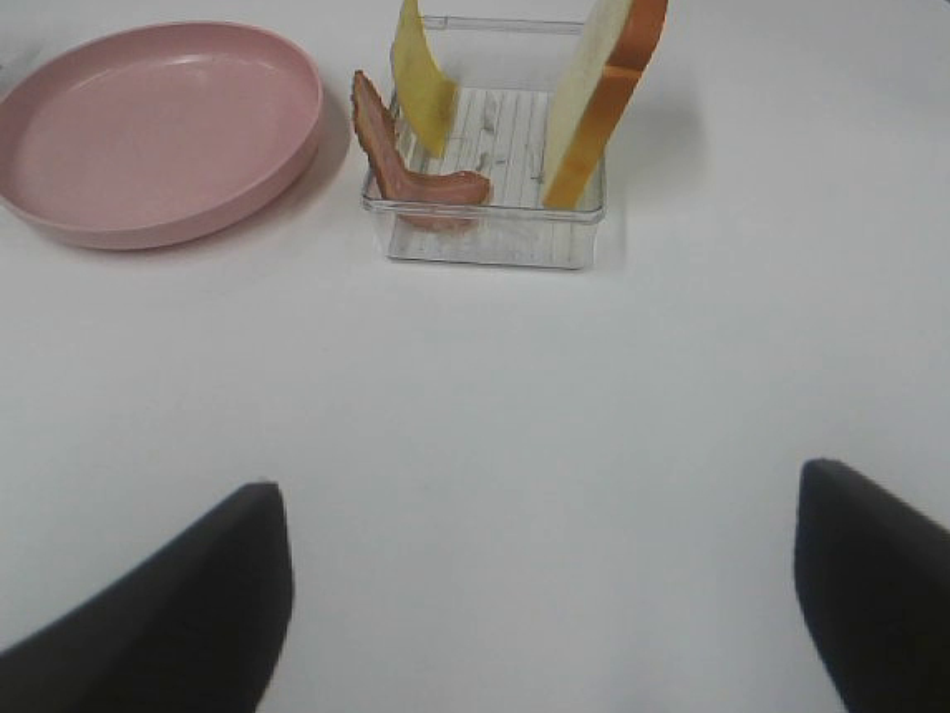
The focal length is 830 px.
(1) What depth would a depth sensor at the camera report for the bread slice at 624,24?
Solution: The camera is 42.3cm from the bread slice at 624,24.
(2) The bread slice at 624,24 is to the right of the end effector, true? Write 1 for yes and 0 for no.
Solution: 1
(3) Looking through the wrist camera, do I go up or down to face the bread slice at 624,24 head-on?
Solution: Up, in the camera frame.
